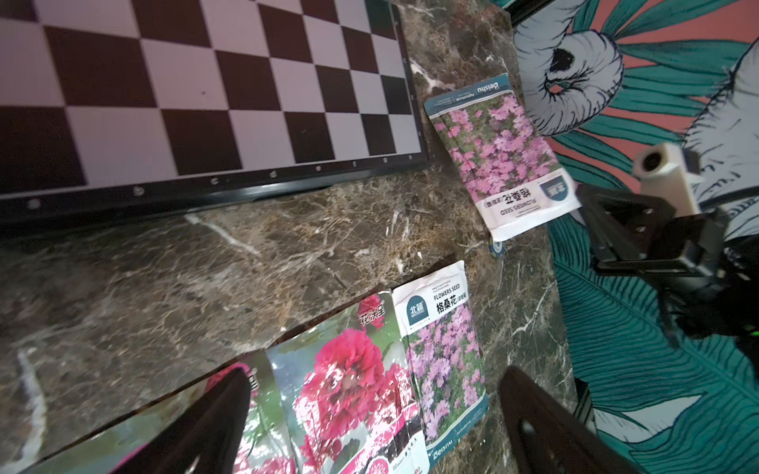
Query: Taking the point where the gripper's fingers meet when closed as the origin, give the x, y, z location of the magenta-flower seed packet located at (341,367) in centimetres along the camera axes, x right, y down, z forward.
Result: (-2.4, 4.9, 11.0)
